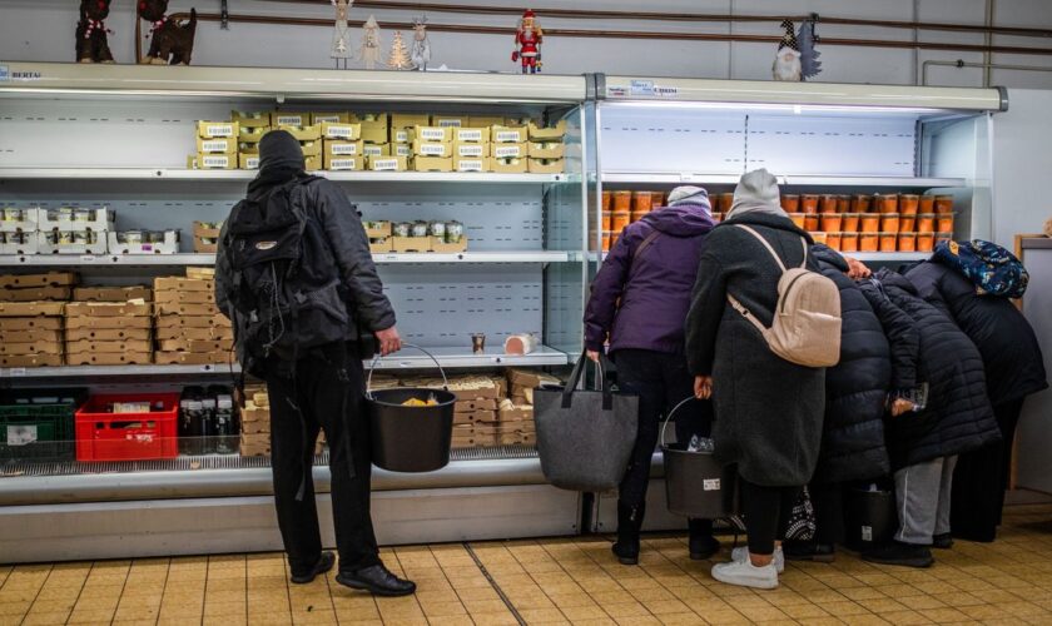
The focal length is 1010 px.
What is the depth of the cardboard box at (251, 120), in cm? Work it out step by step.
Endpoints: (230, 118), (270, 120)
Real span ≈ 18.8 cm
Apparent span = √((270 − 230)² + (120 − 118)²) = 40 px
Distance = focal length × real span ÷ apparent span = 1010 × 18.8 ÷ 40 = 474.7 cm
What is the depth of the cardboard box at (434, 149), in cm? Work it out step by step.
Endpoints: (412, 147), (452, 151)
Real span ≈ 19.6 cm
Apparent span = √((452 − 412)² + (151 − 147)²) = 40 px
Distance = focal length × real span ÷ apparent span = 1010 × 19.6 ÷ 40 = 494.9 cm
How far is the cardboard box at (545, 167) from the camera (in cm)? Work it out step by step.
Endpoints: (527, 166), (564, 166)
Real span ≈ 18.0 cm
Apparent span = 564 − 527 = 37 px
Distance = focal length × real span ÷ apparent span = 1010 × 18.0 ÷ 37 = 491.4 cm
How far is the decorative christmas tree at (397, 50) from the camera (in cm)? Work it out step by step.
Endpoints: (399, 31), (399, 70)
Real span ≈ 19.6 cm
Apparent span = 70 − 31 = 39 px
Distance = focal length × real span ÷ apparent span = 1010 × 19.6 ÷ 39 = 507.6 cm
